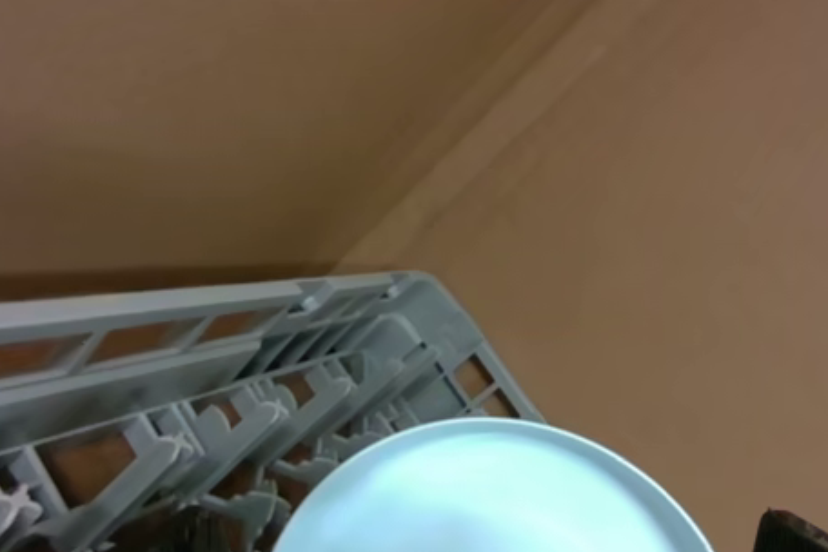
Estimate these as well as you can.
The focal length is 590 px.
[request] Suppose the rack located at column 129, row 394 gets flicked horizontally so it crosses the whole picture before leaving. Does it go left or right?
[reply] Right
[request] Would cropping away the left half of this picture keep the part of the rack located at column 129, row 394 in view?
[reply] No
